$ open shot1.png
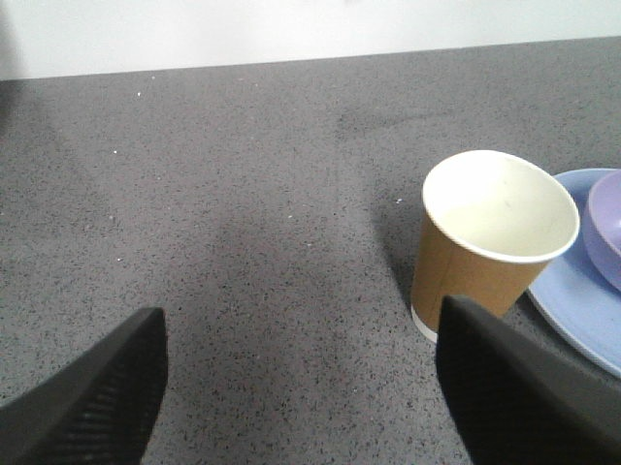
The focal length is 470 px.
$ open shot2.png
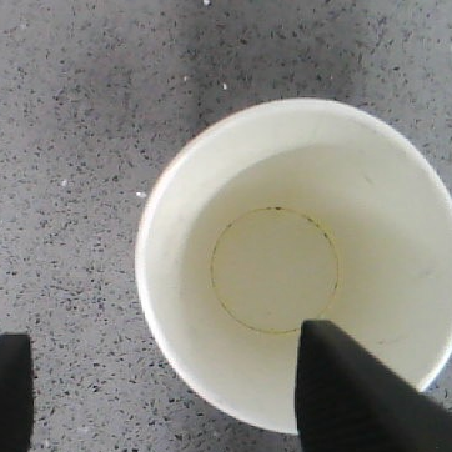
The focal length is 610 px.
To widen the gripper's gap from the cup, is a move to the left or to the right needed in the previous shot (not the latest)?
left

